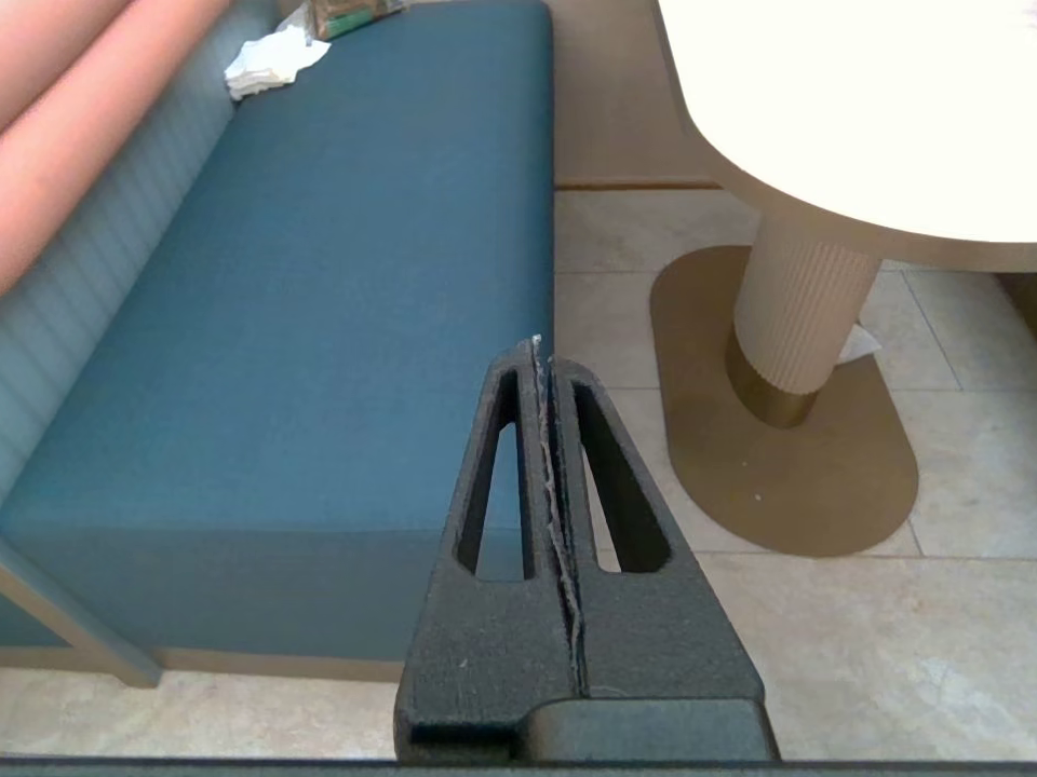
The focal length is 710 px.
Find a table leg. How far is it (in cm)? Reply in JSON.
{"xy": [790, 451], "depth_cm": 117.0}
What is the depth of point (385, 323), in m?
0.734
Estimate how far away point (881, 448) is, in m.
1.165
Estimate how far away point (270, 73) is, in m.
1.144
